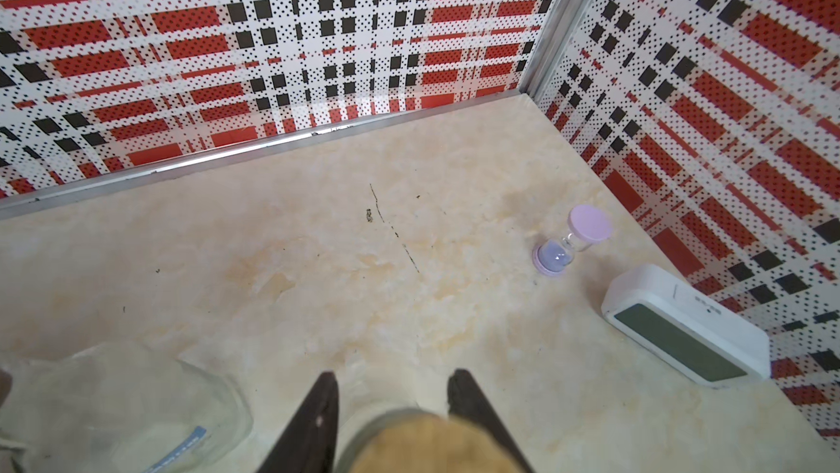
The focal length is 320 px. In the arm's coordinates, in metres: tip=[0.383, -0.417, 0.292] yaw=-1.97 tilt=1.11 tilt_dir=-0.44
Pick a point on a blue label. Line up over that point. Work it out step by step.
Blue label: pixel (198, 432)
Spot straight below the gripper: (363, 442)
Gap right in the image ≈ -0.110 m
Gap up in the image ≈ -0.001 m
Image right, in the arm's axes = (cos(yaw), sin(yaw)) = (cos(-1.97), sin(-1.97)) = (-0.389, -0.921)
Image up, in the arm's axes = (-sin(yaw), cos(yaw)) = (0.921, -0.389)
Move = gap right × image right + gap up × image up = -0.110 × (-0.389, -0.921) + (-0.001) × (0.921, -0.389) = (0.042, 0.102) m
Goal = tip + move = (0.383, -0.417) + (0.042, 0.102) = (0.425, -0.315) m
Distance to move = √(0.042² + 0.102²) = 0.110 m
Lined up before the move (within 0.02 m)? 0.110 ≥ 0.02, so no
